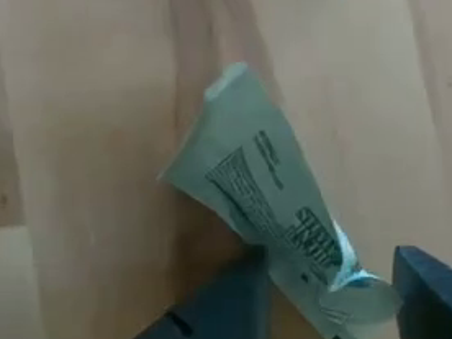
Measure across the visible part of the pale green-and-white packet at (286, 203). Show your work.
True size ≈ 5.1 cm
Edges: (200, 117), (395, 311)
Size in the image = √((395 - 200)² + (311 - 117)²) = 275 px
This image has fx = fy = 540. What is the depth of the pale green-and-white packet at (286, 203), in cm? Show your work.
Distance from the camera = focal length × true size / size in the image = 540 × 5.1 / 275 = 10.0 cm
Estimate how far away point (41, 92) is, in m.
0.102
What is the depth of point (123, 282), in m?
0.102
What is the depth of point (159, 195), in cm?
10.5
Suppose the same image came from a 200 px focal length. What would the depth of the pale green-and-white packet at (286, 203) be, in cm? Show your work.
Distance from the camera = focal length × true size / size in the image = 200 × 5.1 / 275 = 3.7 cm
